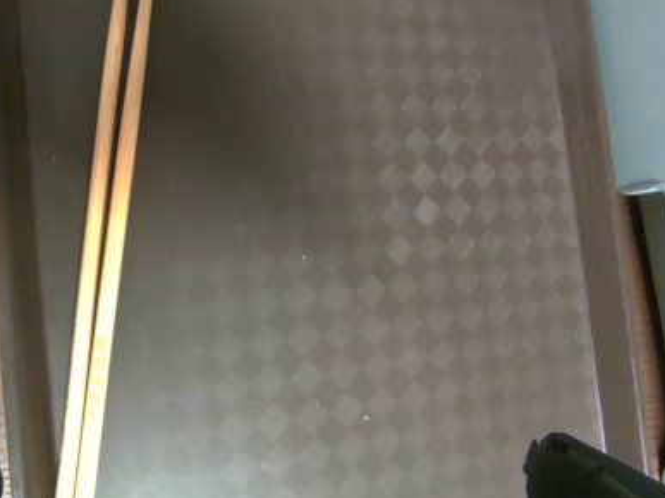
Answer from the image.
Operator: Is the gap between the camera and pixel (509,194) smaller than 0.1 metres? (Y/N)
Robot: N
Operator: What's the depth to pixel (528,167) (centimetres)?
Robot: That's 31.2 centimetres.
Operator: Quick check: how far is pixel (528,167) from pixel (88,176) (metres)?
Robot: Looks like 0.223 metres.
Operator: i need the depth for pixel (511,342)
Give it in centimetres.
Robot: Maybe 29.6 centimetres.
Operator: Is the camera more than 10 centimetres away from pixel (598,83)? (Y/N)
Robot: Y
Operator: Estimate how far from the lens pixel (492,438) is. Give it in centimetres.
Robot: I'd say 28.5 centimetres.
